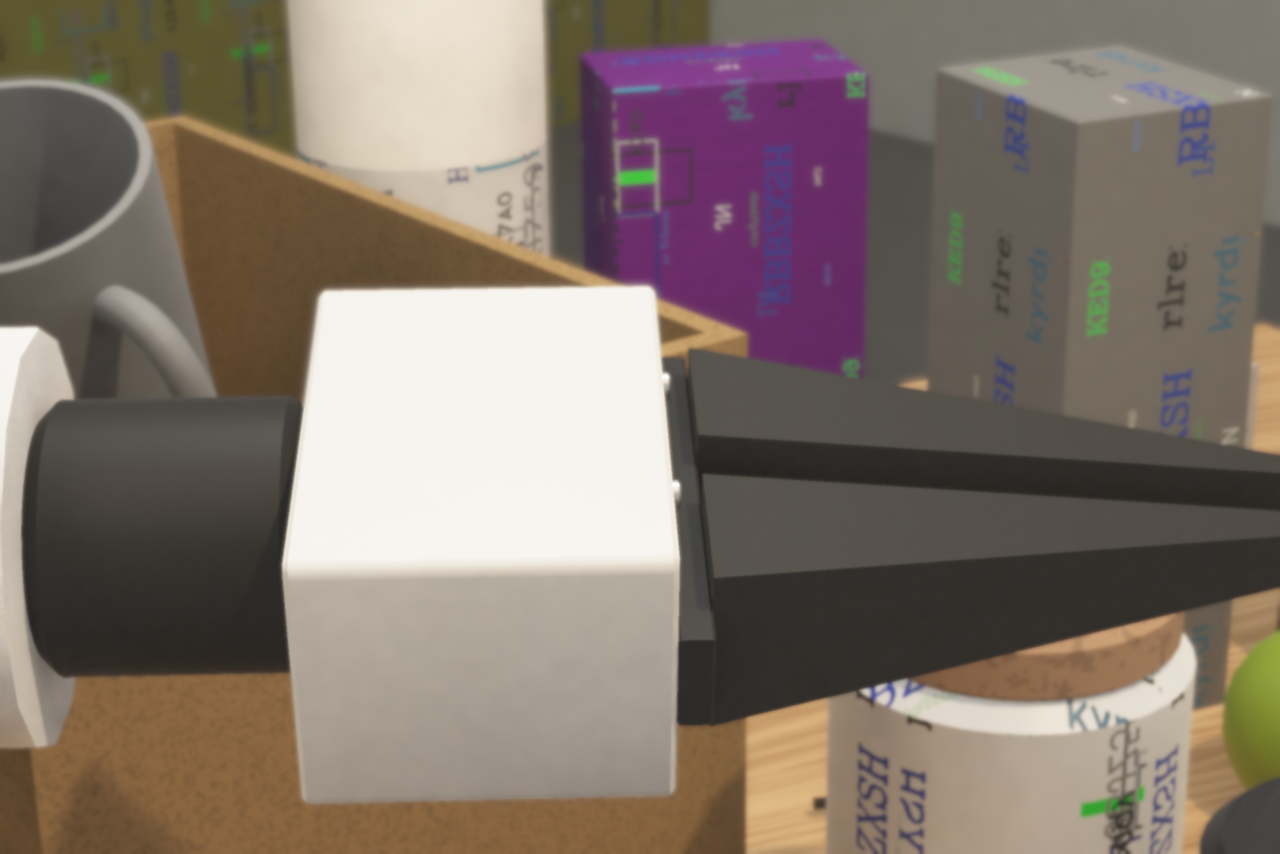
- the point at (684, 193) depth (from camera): 886 mm
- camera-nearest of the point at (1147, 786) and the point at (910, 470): The point at (910, 470)
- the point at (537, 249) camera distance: 868 mm
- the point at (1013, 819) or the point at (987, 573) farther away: The point at (1013, 819)
